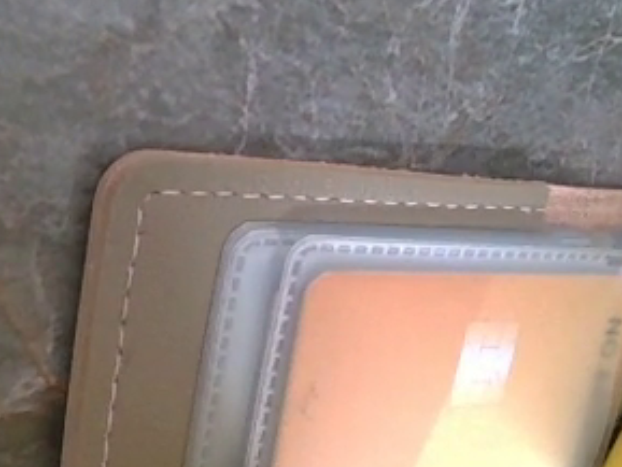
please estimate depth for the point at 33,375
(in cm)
7.8cm.

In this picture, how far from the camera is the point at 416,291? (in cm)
9.5cm.

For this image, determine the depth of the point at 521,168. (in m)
0.110m.

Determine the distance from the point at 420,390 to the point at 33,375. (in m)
0.044m.

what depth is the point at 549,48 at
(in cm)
10.5cm.

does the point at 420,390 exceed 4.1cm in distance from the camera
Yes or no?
Yes.

